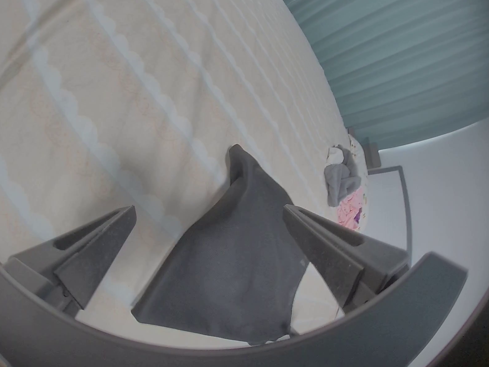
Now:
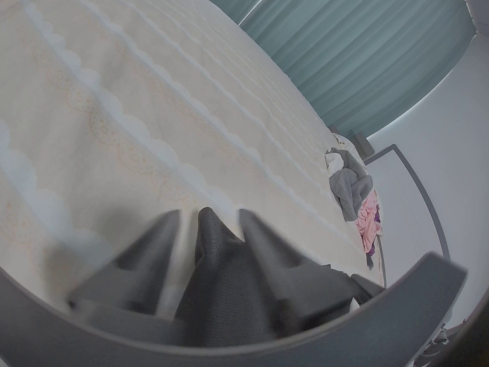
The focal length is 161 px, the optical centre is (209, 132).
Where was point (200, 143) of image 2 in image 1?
[247, 110]
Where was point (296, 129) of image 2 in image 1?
[312, 118]
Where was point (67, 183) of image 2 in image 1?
[190, 116]
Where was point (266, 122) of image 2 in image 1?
[289, 107]
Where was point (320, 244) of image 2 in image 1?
[302, 203]
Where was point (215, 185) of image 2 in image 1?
[250, 135]
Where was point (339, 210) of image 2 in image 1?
[325, 193]
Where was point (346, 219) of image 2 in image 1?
[329, 203]
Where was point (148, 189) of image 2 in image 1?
[222, 127]
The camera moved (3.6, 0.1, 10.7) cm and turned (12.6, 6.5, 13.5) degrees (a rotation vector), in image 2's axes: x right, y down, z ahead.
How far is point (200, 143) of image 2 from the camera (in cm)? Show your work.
Match in image 1: (247, 110)
Lens distortion: small
With the camera's turn undone = (247, 110) rotated by (-12.6, -6.5, -13.5) degrees = (226, 139)
Shift in x = 226 - 200 = 26 px
Pixels from centre = 226 - 209 = 17 px
Depth = (focal length * move right - pixels from centre * move ahead) / shift = (161 * 3.6 - 17 * 10.7) / 26 = (579.6 - 181.9) / 26 = 397.7 / 26 = 15.3 cm
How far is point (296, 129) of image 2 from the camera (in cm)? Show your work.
Match in image 1: (312, 118)
Lens distortion: too large to triangulate
Depth: about 39.3 cm
